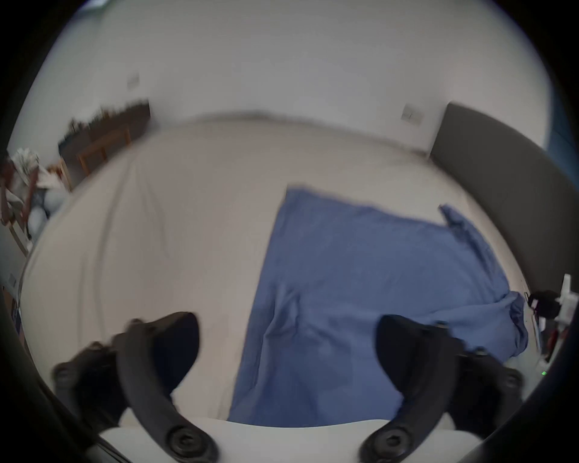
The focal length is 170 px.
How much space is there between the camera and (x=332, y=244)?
0.911 feet

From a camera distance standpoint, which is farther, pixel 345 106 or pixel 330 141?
pixel 345 106

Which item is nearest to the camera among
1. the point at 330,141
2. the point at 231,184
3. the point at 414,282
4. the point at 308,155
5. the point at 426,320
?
the point at 426,320

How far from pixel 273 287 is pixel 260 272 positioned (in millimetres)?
28

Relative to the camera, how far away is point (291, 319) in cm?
19.0

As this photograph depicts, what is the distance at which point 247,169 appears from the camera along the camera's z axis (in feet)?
1.409

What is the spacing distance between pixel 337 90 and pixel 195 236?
1.150m

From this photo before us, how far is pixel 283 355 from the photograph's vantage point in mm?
159

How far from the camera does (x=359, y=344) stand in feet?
0.556

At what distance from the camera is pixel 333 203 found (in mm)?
356

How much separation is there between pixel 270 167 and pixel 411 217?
39.4 centimetres

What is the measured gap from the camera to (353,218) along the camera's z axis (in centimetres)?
32.8

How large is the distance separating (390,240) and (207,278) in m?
0.323

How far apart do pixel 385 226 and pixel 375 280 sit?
0.140m

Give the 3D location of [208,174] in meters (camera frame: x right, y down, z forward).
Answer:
(-0.213, -0.152, 0.403)

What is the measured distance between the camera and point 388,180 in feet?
1.587

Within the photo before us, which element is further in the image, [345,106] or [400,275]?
[345,106]

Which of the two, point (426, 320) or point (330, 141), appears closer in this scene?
point (426, 320)

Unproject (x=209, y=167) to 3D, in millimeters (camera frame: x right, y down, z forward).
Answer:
(-229, -184, 432)

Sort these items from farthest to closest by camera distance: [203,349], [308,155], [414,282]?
[308,155], [414,282], [203,349]

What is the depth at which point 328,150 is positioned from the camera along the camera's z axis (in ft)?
1.986

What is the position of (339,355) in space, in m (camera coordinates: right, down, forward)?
(0.058, 0.143, 0.160)

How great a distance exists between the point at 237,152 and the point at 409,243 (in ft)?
1.838
